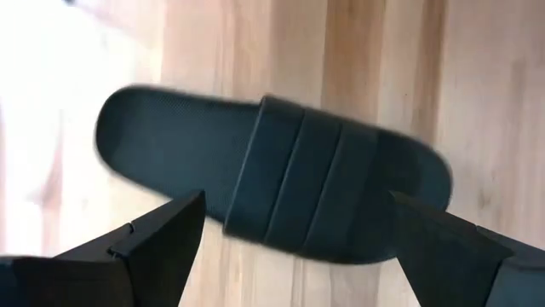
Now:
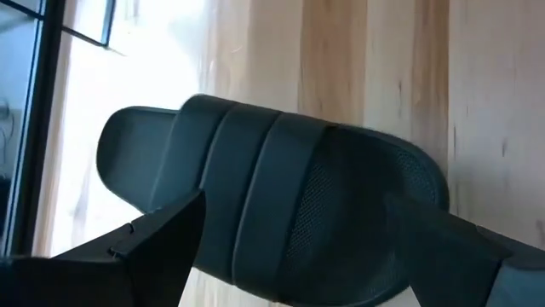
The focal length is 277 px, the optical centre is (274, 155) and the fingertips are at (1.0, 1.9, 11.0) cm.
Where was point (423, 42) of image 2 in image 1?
[425, 59]
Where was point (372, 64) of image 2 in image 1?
[385, 70]
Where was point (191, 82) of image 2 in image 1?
[204, 64]
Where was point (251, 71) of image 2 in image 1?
[274, 62]
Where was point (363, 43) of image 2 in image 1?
[379, 51]
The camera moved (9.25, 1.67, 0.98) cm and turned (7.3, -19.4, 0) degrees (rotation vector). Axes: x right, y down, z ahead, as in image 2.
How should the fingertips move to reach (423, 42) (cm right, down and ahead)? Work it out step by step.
Same point in image 1: (425, 59)
Lens distortion: small
Corrected for the turn = (425, 59) rotated by (-7.3, 19.4, 0) degrees = (570, 75)
Parallax in x = 570 - 423 = 147 px
Pixels from centre = 570 - 274 = 296 px
Depth = (focal length × move right - pixels from centre × move ahead) / parallax = (277 × 9.25 - 296 × 0.98) / 147 = (2562.25 - 290.08) / 147 = 2272.17 / 147 = 15.5 cm
Right of the camera ≈ 8.5 cm
Down from the camera ≈ -6.4 cm
From the fingertips = (right, down, depth) - fingertips = (8.5, -6.4, 15.5) - (1.0, 1.9, 11.0) = (7.5, -8.3, 4.5) cm
Would the fingertips close on that exact spot? no
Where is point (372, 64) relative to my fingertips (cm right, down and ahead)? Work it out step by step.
Same point in image 1: (385, 70)
Lens distortion: small
Corrected for the turn = (385, 70) rotated by (-7.3, 19.4, 0) degrees = (510, 93)
Parallax in x = 510 - 372 = 138 px
Pixels from centre = 510 - 274 = 236 px
Depth = (focal length × move right - pixels from centre × move ahead) / parallax = (277 × 9.25 - 236 × 0.98) / 138 = (2562.25 - 231.28) / 138 = 2330.97 / 138 = 16.9 cm
Right of the camera = (x - centre x) × depth / focal length = (372 - 274) × 16.9 / 277 = 6.0 cm
Down from the camera = (y - centre y) × depth / focal length = (64 - 155) × 16.9 / 277 = -5.6 cm
From the fingertips = (right, down, depth) - fingertips = (6.0, -5.6, 16.9) - (1.0, 1.9, 11.0) = (5.0, -7.5, 5.9) cm
Would the fingertips close on that exact spot? no
